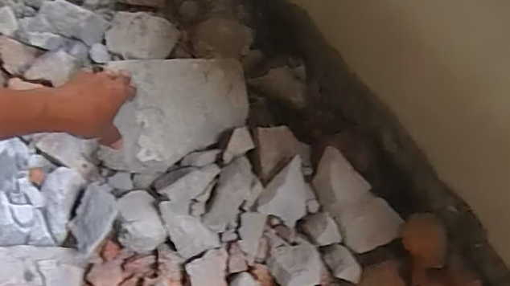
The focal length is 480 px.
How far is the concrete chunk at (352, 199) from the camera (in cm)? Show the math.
Edge pixels: (322, 154), (398, 236)
True span ~ 16.6 cm
Span in the image = sqrt((398 - 322)**2 + (236 - 154)**2) = 112 px
Distance from the camera = focal length * true span / span in the image = 480 * 16.6 / 112 = 71.1 cm
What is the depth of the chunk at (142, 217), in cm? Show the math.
Edge pixels: (142, 189), (142, 252)
True span ~ 8.8 cm
Span in the image = 252 - 189 = 63 px
Distance from the camera = focal length * true span / span in the image = 480 * 8.8 / 63 = 67.0 cm
